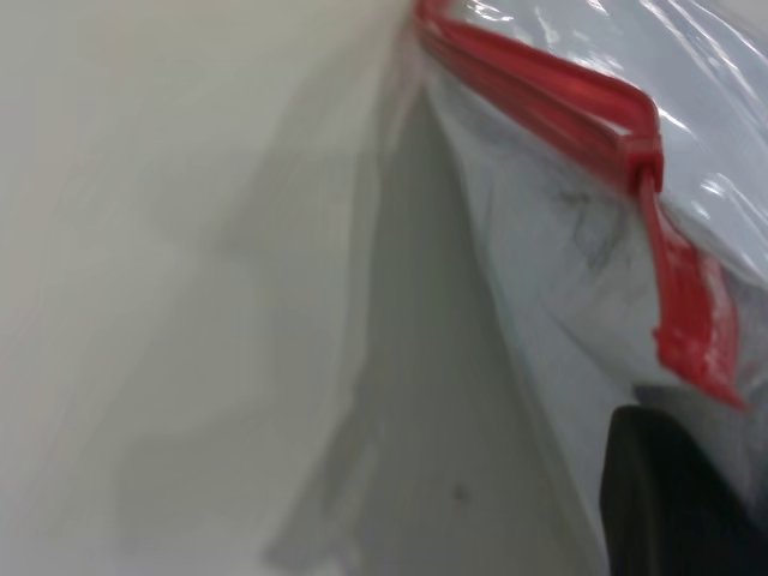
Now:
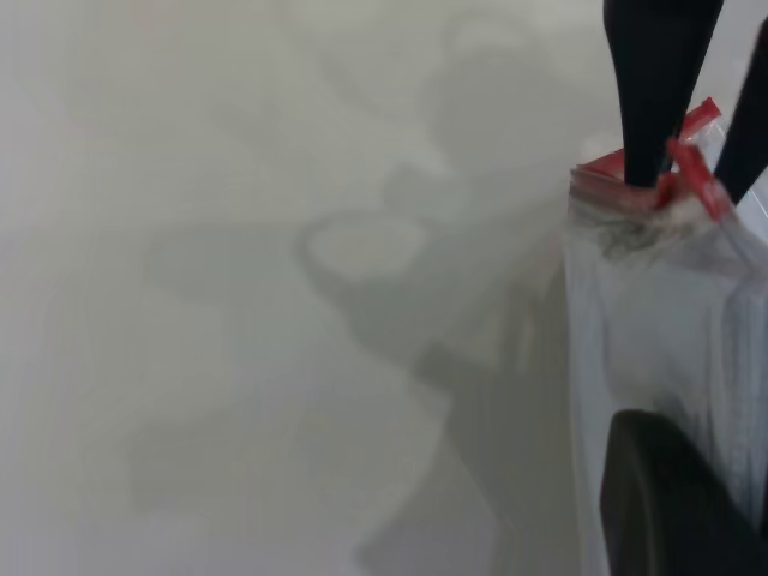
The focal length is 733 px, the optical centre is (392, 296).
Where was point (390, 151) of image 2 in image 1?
out of view
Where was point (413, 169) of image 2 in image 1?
out of view
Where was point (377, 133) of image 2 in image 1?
out of view
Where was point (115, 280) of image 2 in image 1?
out of view
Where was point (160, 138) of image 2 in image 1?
out of view
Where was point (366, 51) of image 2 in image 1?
out of view
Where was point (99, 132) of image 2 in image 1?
out of view
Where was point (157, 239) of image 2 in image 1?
out of view
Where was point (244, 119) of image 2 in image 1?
out of view
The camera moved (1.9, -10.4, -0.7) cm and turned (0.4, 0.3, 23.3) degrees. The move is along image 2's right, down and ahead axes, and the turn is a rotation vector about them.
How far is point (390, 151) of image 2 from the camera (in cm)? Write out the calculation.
Same point in image 1: out of view, so can't triangulate
Depth ≈ 30.8 cm
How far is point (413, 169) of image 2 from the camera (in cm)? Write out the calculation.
Same point in image 1: out of view, so can't triangulate
Depth ≈ 30.5 cm
